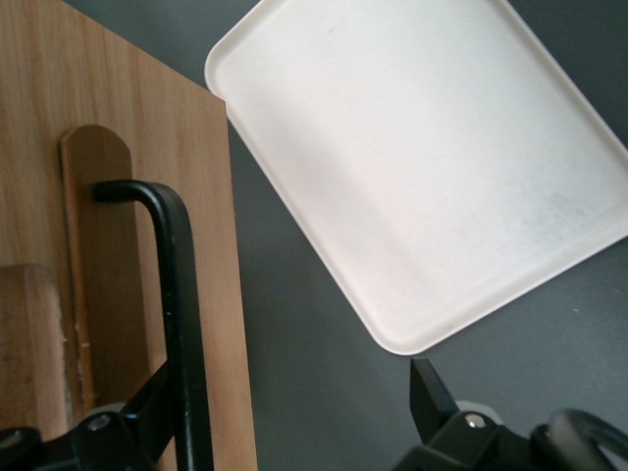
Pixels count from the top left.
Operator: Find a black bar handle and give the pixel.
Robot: 182,324
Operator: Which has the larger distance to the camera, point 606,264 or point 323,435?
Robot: Point 323,435
